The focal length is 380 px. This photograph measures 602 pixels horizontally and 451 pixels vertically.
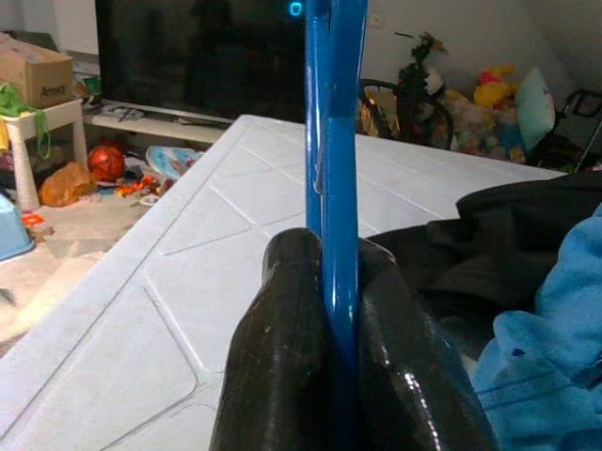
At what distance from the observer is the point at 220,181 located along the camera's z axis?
426mm

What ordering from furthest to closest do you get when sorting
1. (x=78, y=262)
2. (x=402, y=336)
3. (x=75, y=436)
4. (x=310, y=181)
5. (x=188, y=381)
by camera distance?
(x=78, y=262) → (x=188, y=381) → (x=75, y=436) → (x=310, y=181) → (x=402, y=336)

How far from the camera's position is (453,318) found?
0.831 feet

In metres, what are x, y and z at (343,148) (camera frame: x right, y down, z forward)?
(0.008, -0.016, 0.080)

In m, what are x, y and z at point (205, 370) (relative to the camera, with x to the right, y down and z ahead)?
(-0.050, 0.076, 0.196)

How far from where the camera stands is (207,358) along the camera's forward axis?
203 millimetres

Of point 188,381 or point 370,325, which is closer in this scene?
point 370,325

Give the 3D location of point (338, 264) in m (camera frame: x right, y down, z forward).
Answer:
(0.006, 0.007, 0.070)

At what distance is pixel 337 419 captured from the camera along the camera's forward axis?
6.3 cm

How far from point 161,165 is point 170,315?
127.1 cm

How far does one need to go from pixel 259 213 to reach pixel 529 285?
0.233 meters

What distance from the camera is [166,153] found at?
1.520 metres

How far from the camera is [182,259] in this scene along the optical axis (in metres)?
0.280

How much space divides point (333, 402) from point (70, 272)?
1.505 m

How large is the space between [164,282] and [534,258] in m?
0.235

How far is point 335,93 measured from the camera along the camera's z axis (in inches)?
3.14

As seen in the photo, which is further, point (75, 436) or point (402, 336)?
point (75, 436)

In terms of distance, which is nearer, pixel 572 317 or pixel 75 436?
pixel 75 436

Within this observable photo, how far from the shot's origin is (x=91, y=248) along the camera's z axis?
1.464m

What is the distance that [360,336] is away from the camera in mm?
64

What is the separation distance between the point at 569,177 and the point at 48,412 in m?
0.382

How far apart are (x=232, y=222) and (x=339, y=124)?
27.5 cm

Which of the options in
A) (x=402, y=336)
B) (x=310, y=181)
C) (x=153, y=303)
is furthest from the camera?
(x=153, y=303)
